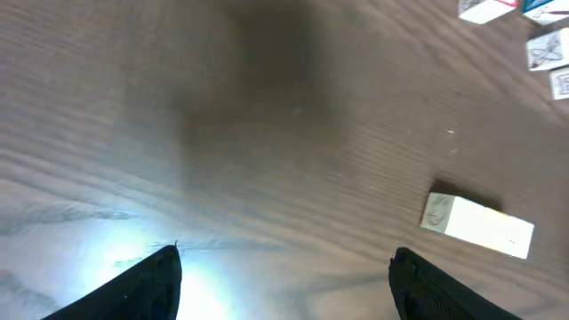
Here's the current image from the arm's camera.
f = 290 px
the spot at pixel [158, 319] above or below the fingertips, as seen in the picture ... Below.
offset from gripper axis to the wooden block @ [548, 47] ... Right 0.24 meters; up 0.05 meters.
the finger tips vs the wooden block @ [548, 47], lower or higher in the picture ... Lower.
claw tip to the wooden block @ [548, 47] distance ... 0.33 meters.
